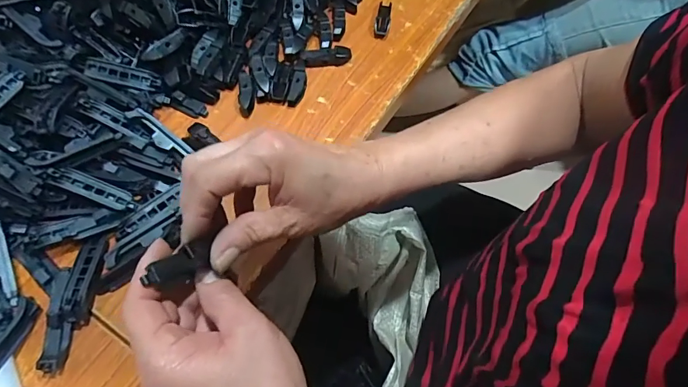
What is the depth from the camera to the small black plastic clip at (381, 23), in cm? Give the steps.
Edge pixels: (385, 3), (380, 39)
Physical size parallel to the image plane ≈ 4.2 cm
Apparent size = sqrt((385 - 380)^2 + (39 - 3)^2) = 36 px
Focal length ≈ 430 px
Distance from the camera = focal length * physical size / apparent size = 430 * 4.2 / 36 = 50.2 cm
